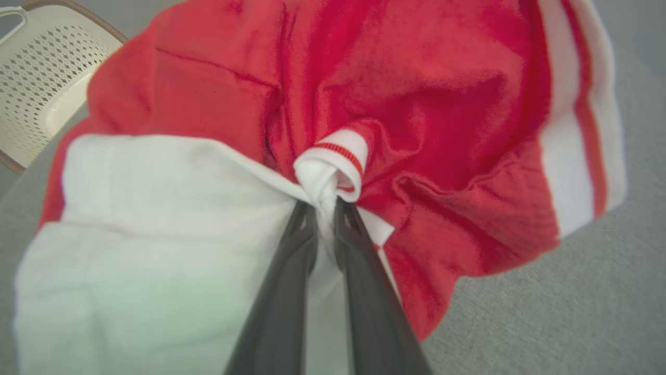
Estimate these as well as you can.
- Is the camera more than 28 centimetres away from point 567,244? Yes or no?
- No
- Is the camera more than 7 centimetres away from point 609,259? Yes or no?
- Yes
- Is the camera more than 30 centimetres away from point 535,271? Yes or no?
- No
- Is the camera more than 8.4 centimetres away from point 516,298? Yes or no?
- Yes
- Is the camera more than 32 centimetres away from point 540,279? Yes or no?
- No
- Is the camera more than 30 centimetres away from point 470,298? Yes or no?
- No
